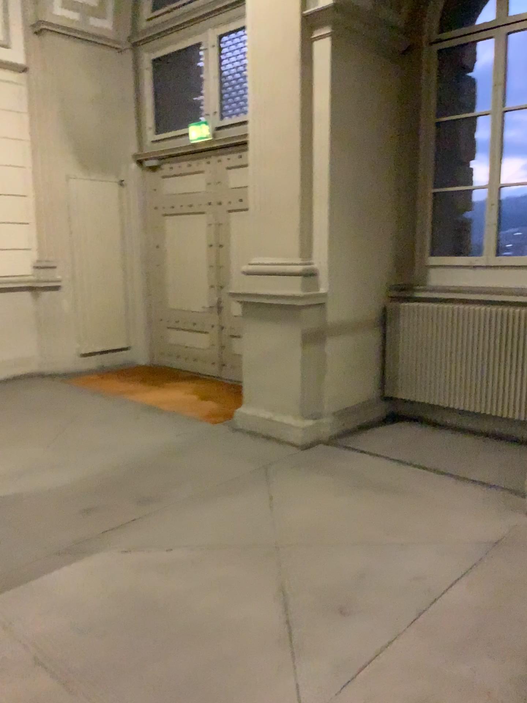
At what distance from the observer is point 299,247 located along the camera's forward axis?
16.3 ft

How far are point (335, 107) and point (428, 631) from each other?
12.7 ft

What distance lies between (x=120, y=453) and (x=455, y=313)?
3.04m

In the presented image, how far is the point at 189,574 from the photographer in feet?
9.94

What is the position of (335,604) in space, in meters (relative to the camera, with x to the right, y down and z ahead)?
(0.34, 1.24, 2.78)

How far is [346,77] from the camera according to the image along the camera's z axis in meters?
4.84

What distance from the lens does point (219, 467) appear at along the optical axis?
452 centimetres

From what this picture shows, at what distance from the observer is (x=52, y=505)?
12.6 ft

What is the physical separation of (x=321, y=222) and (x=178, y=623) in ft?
10.8

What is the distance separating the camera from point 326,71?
4684mm

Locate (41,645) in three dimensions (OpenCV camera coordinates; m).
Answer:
(-0.94, 1.28, 2.48)

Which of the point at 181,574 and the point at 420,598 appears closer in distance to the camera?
the point at 420,598

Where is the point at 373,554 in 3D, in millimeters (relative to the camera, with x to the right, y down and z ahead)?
(610, 1159, 3215)

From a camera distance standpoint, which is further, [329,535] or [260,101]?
[260,101]

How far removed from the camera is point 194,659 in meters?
2.41

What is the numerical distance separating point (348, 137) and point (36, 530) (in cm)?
385

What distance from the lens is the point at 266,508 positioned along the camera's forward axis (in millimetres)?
3807

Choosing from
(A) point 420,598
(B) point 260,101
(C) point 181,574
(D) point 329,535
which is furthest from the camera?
(B) point 260,101

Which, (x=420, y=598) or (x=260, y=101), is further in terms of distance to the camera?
(x=260, y=101)

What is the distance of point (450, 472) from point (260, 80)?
350 cm

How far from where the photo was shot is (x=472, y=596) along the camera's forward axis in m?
2.83

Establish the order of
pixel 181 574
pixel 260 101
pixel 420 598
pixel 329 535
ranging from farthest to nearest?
pixel 260 101 → pixel 329 535 → pixel 181 574 → pixel 420 598

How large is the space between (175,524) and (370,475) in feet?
5.09
